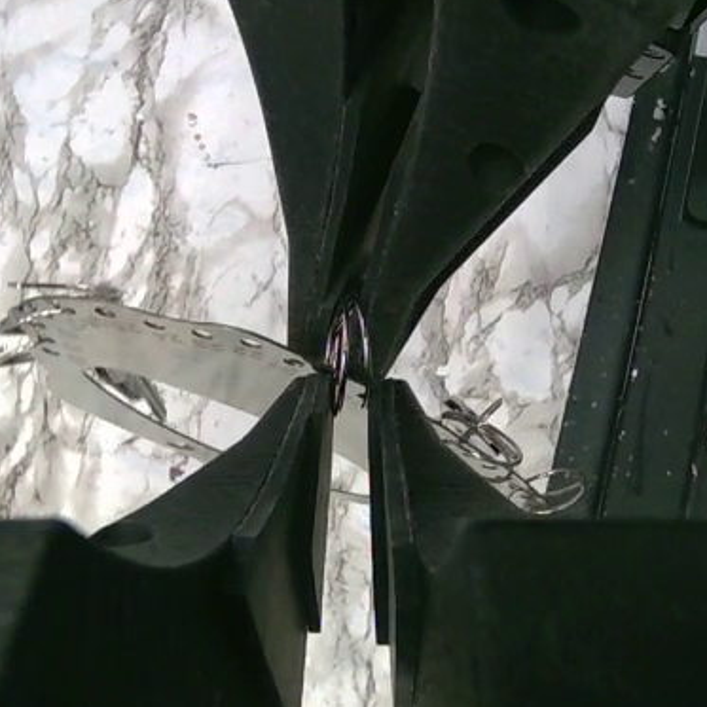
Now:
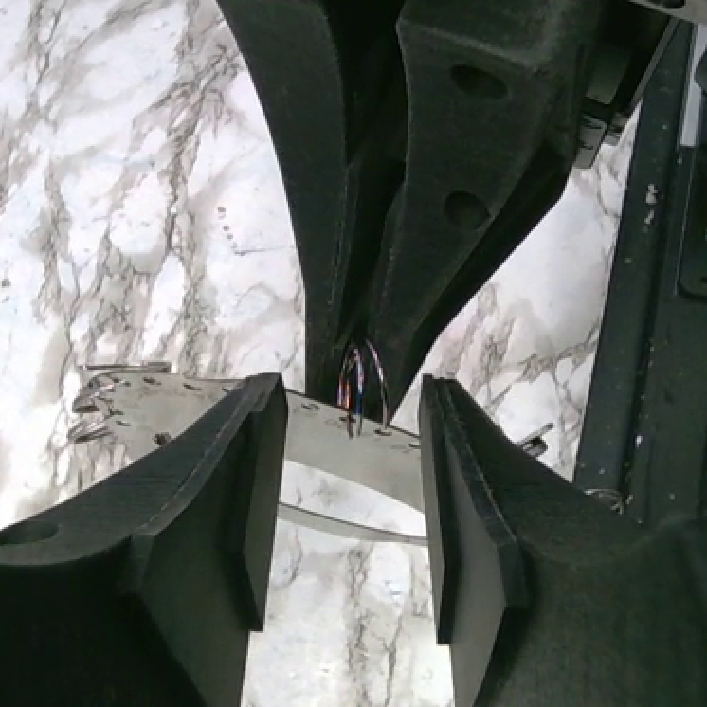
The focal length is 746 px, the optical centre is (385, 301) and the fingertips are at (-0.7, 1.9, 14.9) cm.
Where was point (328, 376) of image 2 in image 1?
[315, 334]
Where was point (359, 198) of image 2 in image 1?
[358, 139]
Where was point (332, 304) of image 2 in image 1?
[321, 259]
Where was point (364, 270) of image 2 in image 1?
[360, 219]
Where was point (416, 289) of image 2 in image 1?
[423, 249]
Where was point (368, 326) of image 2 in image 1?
[363, 287]
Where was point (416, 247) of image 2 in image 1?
[427, 203]
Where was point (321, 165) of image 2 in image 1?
[312, 99]
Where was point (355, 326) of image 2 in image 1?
[347, 282]
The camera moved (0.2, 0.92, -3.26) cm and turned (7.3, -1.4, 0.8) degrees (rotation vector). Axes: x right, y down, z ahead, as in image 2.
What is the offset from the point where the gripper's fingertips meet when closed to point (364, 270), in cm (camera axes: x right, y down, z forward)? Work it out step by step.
Same point in image 1: (360, 219)
Lens distortion: small
With the camera's turn undone = (360, 219) rotated by (-7.3, 1.4, -0.8) degrees = (378, 315)
Shift in y = 315 - 270 = 45 px
Pixels from centre = 315 - 301 = 14 px
Depth = (focal length × move down - pixels from centre × move ahead) / shift = (746 × 0.92 - 14 × (-3.26)) / 45 = (686.32 - (-45.64)) / 45 = 731.96 / 45 = 16.3 cm
Right of the camera = (x - centre x) × depth / focal length = (364 - 385) × 16.3 / 746 = -0.5 cm
Down from the camera = (y - centre y) × depth / focal length = (270 - 301) × 16.3 / 746 = -0.7 cm
From the fingertips = (right, down, depth) - fingertips = (-0.5, -0.7, 16.3) - (-0.7, 1.9, 14.9) = (0.2, -2.6, 1.4) cm
Is that point where the fingertips would close? no
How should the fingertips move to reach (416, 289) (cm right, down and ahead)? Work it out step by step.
Same point in image 1: (423, 249)
Lens distortion: small
With the camera's turn undone = (423, 249) rotated by (-7.3, 1.4, -0.8) degrees = (441, 344)
Shift in y = 344 - 289 = 55 px
Pixels from centre = 344 - 301 = 43 px
Depth = (focal length × move down - pixels from centre × move ahead) / shift = (746 × 0.92 - 43 × (-3.26)) / 55 = (686.32 - (-140.18)) / 55 = 826.5 / 55 = 15.0 cm
Right of the camera = (x - centre x) × depth / focal length = (416 - 385) × 15.0 / 746 = 0.6 cm
Down from the camera = (y - centre y) × depth / focal length = (289 - 301) × 15.0 / 746 = -0.2 cm
From the fingertips = (right, down, depth) - fingertips = (0.6, -0.2, 15.0) - (-0.7, 1.9, 14.9) = (1.3, -2.1, 0.1) cm
Is that point where the fingertips would close? no
